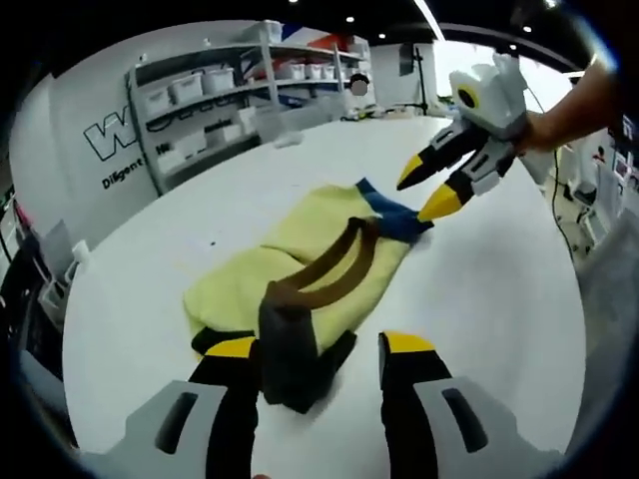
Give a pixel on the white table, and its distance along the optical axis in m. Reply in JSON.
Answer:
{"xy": [499, 299], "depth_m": 0.170}

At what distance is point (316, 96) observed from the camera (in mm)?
3229

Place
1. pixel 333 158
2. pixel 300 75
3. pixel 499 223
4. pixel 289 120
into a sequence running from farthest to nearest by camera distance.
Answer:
pixel 300 75 → pixel 289 120 → pixel 333 158 → pixel 499 223

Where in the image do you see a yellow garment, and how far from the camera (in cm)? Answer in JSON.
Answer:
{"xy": [300, 254], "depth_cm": 24.9}

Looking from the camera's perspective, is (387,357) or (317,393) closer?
(387,357)

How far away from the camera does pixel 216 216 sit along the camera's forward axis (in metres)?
0.414

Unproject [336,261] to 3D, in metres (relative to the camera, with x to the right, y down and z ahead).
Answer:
(0.014, 0.024, 0.226)

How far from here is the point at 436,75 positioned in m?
3.441

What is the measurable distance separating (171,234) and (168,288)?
0.628ft

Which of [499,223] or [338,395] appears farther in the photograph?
[499,223]

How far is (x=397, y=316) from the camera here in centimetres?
18.9

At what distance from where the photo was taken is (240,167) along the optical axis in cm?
70.2

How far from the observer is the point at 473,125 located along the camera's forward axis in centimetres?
16.7

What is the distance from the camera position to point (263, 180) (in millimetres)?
542

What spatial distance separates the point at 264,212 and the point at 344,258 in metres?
0.223

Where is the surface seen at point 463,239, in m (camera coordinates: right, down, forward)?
(0.199, 0.001, 0.255)

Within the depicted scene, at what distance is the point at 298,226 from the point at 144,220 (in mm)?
582

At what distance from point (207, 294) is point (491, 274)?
336 millimetres

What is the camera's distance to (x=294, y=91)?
9.387ft
